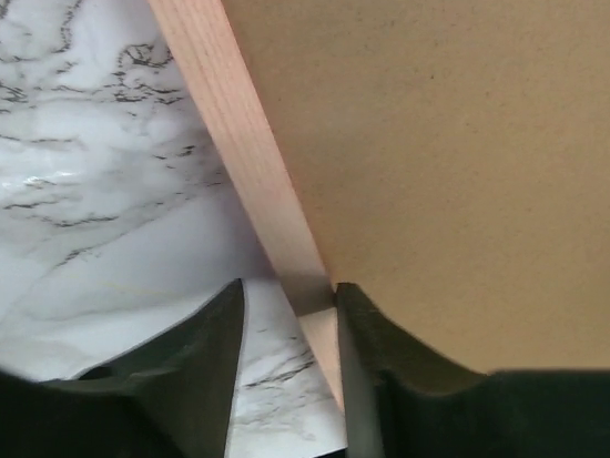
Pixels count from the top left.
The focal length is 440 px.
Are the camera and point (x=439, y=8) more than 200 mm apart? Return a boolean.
False
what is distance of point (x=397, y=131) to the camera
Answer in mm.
That's 141 mm.
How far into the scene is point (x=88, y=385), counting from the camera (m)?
Roughly 0.064 m from the viewpoint.
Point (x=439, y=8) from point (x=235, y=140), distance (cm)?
Just about 7.1 cm.
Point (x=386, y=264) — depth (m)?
Point (x=386, y=264) sits about 0.166 m away.
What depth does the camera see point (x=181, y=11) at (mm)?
Estimated at 101 mm.
